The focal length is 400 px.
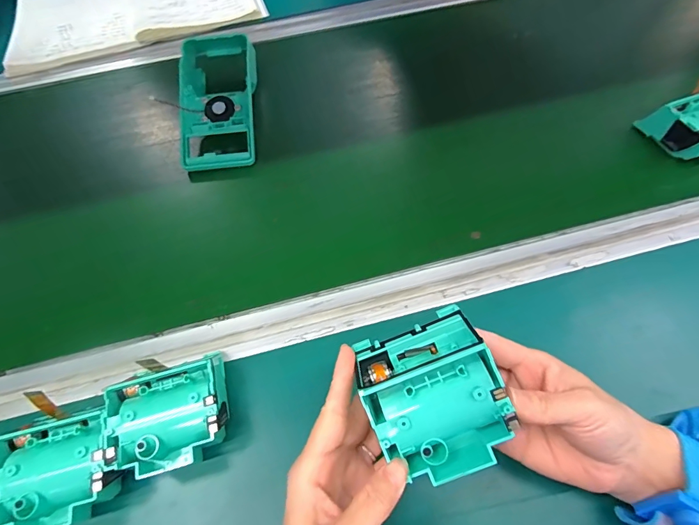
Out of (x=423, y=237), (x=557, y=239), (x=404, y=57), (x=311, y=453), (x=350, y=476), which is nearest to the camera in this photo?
(x=311, y=453)

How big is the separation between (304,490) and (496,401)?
11.1cm

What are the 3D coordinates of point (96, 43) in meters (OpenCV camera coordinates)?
(-0.354, -0.307, 0.554)

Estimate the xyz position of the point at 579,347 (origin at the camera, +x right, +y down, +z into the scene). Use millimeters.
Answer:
(576, 213, 1002)

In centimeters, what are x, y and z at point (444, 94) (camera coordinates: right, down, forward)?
(18.1, -32.0, 75.9)

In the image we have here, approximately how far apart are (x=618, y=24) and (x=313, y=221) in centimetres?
63.9

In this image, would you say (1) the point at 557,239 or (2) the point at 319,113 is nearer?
(1) the point at 557,239

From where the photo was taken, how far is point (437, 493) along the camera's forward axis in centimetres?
30.6

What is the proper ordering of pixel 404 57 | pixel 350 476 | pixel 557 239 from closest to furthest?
pixel 350 476
pixel 557 239
pixel 404 57

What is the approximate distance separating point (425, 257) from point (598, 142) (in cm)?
39.4

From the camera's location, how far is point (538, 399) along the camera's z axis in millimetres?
223

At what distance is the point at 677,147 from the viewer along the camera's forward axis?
1.339 feet

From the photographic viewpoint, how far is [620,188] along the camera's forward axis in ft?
1.945

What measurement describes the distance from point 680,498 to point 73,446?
14.52 inches

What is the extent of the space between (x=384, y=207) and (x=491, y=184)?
8.86 inches

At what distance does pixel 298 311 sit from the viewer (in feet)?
1.135

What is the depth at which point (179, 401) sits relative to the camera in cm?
27.4

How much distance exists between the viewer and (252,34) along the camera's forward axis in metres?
0.577

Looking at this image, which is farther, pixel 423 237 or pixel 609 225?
pixel 423 237

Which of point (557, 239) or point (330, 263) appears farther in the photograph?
point (330, 263)

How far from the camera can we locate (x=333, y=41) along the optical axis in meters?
0.748

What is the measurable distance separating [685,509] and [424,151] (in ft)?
2.295

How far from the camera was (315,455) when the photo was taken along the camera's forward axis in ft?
0.700
